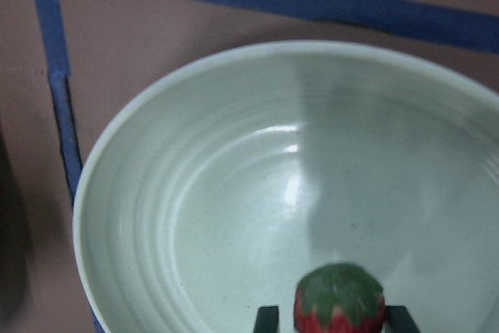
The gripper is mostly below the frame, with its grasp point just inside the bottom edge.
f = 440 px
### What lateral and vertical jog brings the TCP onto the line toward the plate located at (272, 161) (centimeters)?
Left: 2.2cm and up: 6.0cm.

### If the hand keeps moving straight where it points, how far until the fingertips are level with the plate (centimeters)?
0.6cm.

